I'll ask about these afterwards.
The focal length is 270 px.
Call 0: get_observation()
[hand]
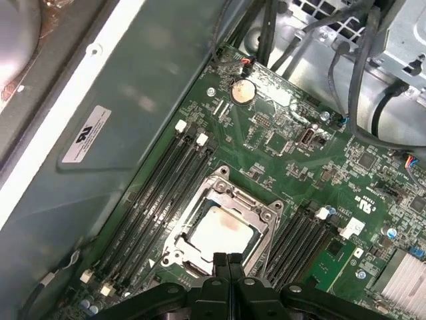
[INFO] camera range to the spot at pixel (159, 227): 22.7cm
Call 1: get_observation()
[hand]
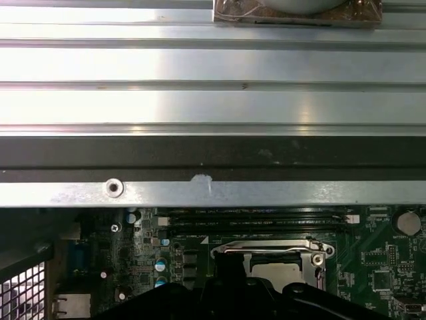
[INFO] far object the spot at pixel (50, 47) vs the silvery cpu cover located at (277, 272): The spot at pixel (50, 47)
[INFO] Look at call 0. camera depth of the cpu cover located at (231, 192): 22.7cm
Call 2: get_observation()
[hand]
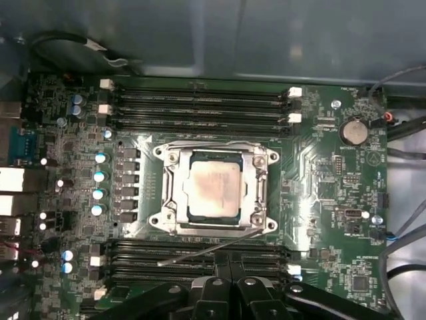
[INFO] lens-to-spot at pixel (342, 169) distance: 21.8cm
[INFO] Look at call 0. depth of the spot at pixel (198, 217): 22.8cm
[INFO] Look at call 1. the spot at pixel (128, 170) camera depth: 6.9cm
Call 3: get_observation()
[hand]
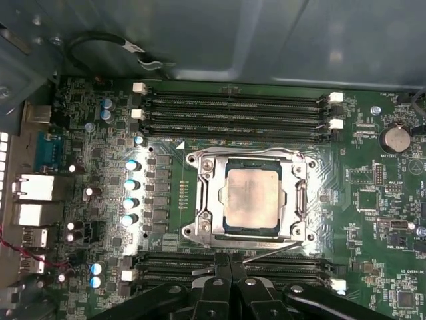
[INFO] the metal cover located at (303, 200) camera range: 19.8cm
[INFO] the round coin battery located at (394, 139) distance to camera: 20.3cm
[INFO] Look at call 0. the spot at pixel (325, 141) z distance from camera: 22.5cm
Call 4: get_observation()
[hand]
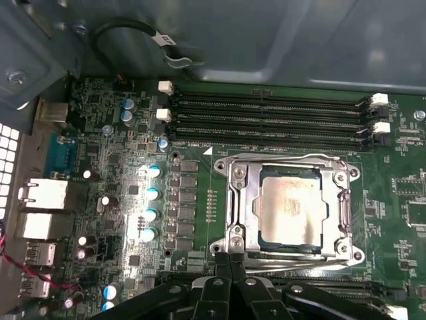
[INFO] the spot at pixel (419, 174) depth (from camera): 18.6cm
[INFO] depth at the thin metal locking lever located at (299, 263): 17.1cm
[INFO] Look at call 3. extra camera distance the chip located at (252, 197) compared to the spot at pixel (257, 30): 5.0cm
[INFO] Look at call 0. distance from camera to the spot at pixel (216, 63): 22.8cm
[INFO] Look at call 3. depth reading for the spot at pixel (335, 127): 19.2cm
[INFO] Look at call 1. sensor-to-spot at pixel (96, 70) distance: 24.5cm
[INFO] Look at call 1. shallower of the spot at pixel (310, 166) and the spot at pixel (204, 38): The spot at pixel (310, 166)
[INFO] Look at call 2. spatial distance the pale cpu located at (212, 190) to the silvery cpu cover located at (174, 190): 2.9cm
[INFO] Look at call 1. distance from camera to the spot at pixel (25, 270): 15.6cm
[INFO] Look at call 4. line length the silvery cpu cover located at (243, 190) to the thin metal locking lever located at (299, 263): 6.0cm
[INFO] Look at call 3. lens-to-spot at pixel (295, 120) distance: 20.9cm
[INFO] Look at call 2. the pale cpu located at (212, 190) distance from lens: 20.7cm
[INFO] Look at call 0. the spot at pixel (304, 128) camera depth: 22.9cm
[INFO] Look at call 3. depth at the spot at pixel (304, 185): 20.0cm
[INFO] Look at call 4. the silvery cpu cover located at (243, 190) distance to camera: 17.6cm
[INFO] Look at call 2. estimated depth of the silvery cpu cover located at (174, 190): 20.9cm
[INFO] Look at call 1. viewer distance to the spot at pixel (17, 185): 6.8cm
